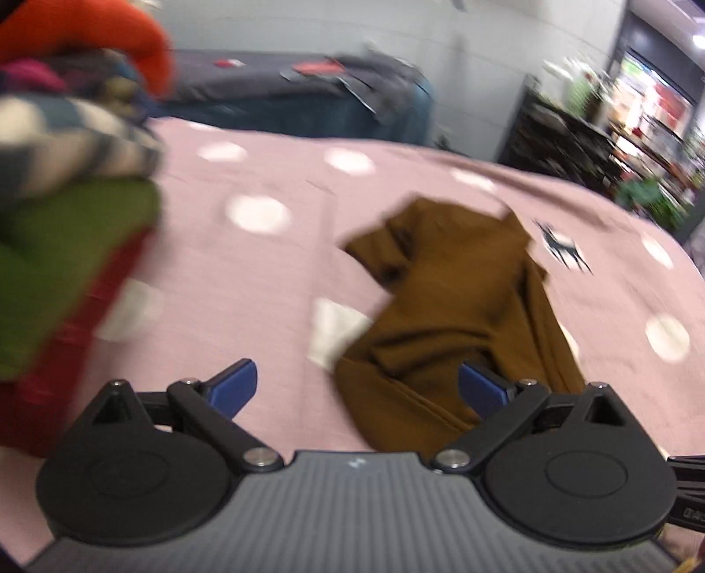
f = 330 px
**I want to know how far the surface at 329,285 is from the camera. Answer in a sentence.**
The distance from the camera to the surface at 329,285 is 28.9 centimeters.

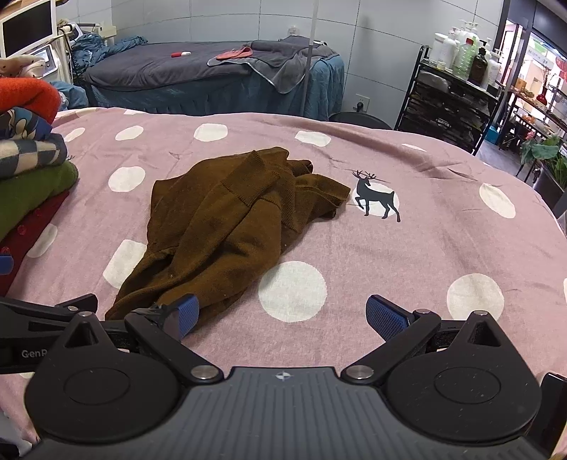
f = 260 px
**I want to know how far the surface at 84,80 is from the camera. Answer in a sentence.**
The distance from the camera to the surface at 84,80 is 102.6 centimeters.

